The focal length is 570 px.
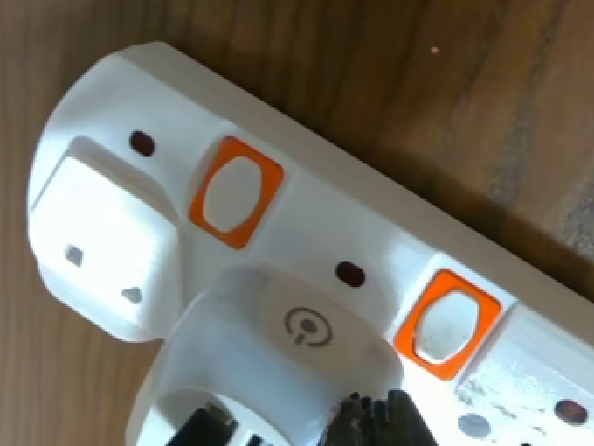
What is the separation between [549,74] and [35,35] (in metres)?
0.137

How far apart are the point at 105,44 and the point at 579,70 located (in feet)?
0.388

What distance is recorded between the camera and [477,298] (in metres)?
0.118

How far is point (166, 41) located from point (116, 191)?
1.64 inches

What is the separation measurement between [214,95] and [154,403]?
0.069m

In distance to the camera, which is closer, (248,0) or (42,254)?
(248,0)

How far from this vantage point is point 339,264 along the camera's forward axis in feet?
0.410

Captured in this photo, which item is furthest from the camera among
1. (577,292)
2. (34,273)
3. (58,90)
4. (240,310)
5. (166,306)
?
(34,273)

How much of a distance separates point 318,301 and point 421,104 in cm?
5.0

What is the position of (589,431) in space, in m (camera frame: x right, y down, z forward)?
(0.063, 0.045, 0.114)

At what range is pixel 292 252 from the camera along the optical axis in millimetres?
128

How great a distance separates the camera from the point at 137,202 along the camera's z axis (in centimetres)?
13.3

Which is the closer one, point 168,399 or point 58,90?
point 168,399

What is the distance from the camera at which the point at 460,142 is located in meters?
0.125

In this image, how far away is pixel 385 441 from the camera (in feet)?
0.250

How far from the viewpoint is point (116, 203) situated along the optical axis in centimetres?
13.6

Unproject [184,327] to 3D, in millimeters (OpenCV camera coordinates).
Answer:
(-22, 21, 113)

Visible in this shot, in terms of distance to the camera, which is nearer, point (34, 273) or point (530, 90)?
point (530, 90)

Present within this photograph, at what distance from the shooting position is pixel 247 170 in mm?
128

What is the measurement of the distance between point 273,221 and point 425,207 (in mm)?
35

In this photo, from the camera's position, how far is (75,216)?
5.74 inches

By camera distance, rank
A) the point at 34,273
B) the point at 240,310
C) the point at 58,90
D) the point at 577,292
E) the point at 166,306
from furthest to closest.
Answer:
the point at 34,273, the point at 58,90, the point at 166,306, the point at 577,292, the point at 240,310

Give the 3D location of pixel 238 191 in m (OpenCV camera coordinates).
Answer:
(-0.013, -0.007, 0.129)
